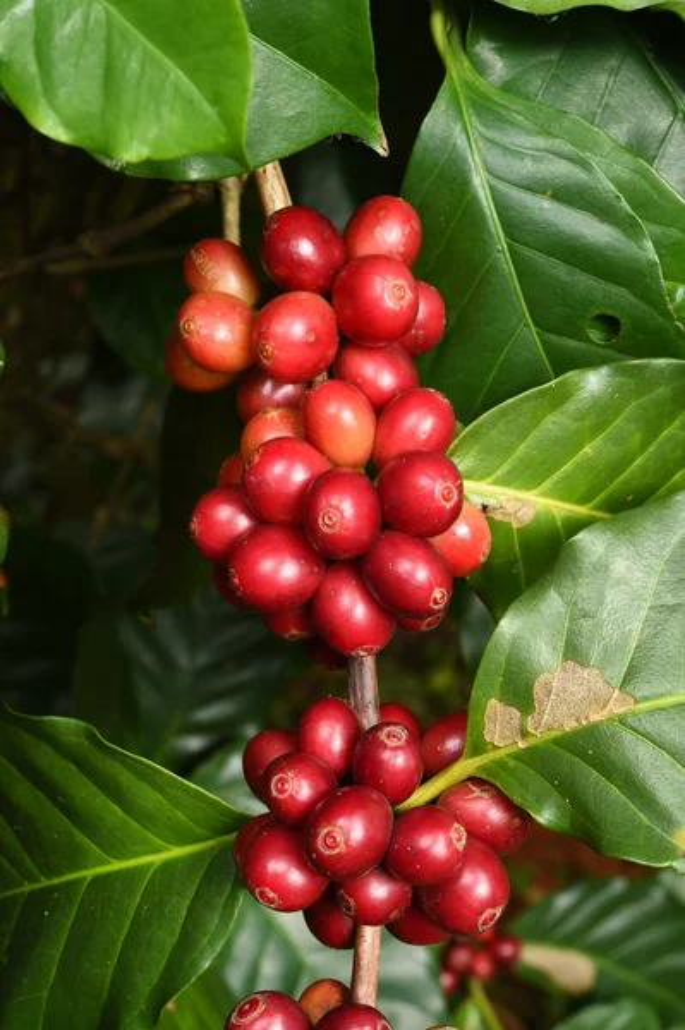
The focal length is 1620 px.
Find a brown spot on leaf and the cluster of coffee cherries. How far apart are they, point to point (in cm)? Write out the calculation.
Brown spot on leaf: at (574, 699), depth ≈ 27.2 cm
Cluster of coffee cherries: at (332, 431), depth ≈ 26.3 cm
Difference in the image plane ≈ 6.0 cm
Depth difference = 27.2 - 26.3 = 0.9 cm
Total distance = sqrt(difference in the image plane^2 + depth difference^2) = sqrt(6.0^2 + 0.9^2) = 6.1 cm
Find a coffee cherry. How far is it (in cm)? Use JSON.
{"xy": [469, 893], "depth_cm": 25.8}
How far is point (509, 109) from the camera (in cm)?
29.8
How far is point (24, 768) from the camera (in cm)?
30.1
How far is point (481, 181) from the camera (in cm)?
30.1
